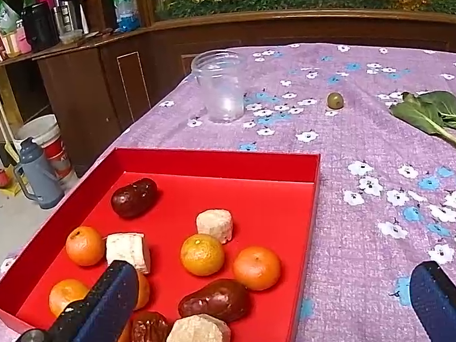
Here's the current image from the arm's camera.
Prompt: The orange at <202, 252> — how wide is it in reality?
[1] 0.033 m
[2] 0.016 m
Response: [1]

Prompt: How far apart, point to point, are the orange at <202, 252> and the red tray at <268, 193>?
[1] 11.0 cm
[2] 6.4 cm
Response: [1]

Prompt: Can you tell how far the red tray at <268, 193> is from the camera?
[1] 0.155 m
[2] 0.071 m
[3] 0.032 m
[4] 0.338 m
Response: [4]

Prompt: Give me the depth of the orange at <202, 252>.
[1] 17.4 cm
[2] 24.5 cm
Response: [2]

